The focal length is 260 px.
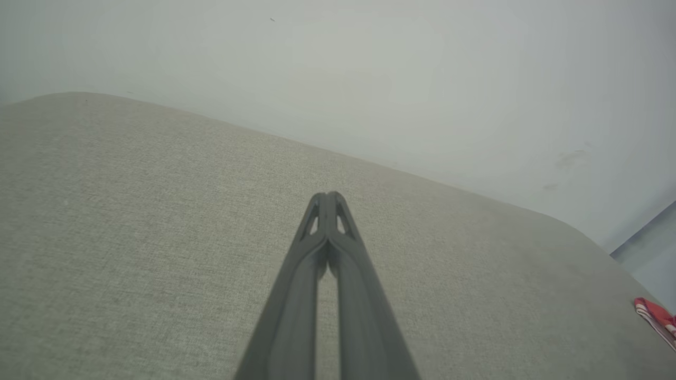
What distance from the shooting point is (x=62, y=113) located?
1.015 ft

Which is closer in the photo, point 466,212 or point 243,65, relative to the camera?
point 466,212

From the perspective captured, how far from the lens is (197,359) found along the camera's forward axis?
0.152m

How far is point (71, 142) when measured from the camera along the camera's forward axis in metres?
0.265

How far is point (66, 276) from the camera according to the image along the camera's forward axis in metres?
0.162

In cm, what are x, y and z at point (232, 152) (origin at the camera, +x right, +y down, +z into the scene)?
(-14.2, -3.7, 35.0)

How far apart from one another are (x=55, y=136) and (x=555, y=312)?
59.8cm

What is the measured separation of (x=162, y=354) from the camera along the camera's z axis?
0.485 feet

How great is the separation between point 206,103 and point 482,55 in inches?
24.32

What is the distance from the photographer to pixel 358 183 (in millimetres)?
384

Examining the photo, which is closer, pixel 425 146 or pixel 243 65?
pixel 243 65

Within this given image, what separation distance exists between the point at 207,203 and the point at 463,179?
0.673 metres

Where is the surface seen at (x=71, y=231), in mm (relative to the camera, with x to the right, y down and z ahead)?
(-203, 40, 186)

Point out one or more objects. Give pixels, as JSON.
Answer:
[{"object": "garment", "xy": [655, 314]}]

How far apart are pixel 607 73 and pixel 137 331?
0.944m

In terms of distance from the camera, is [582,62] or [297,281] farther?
[582,62]

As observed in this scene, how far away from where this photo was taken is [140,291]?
170 millimetres

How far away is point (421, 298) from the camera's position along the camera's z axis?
24.2cm
